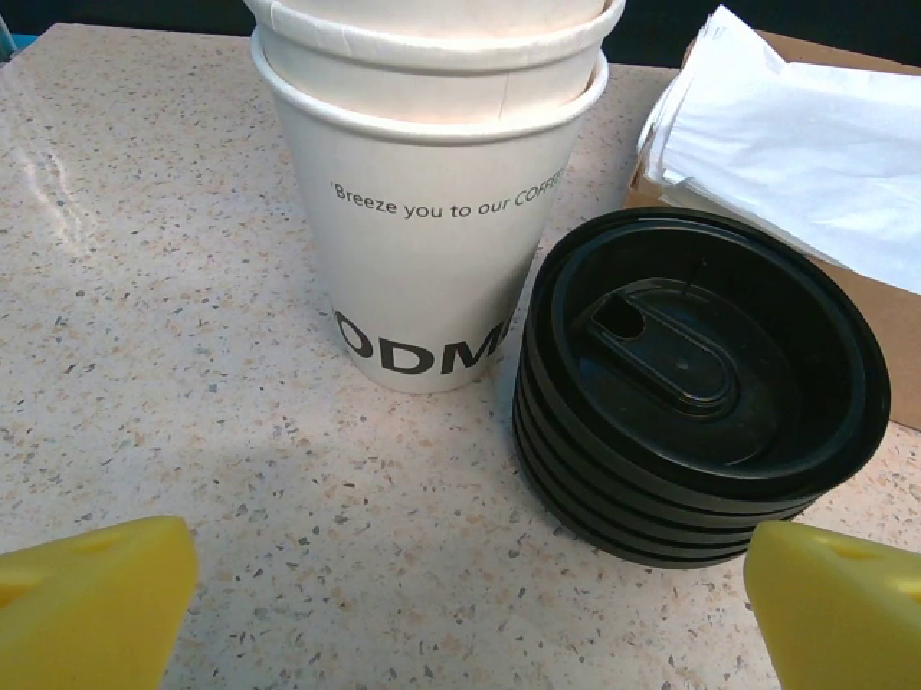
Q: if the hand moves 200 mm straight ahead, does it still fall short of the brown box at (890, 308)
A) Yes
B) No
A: B) No
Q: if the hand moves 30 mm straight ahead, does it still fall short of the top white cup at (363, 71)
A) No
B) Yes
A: B) Yes
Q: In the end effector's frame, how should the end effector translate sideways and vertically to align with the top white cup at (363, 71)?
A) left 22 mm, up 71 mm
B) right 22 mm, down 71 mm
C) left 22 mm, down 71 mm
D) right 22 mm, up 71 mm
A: A) left 22 mm, up 71 mm
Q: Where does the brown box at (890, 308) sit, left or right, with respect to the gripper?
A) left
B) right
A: B) right
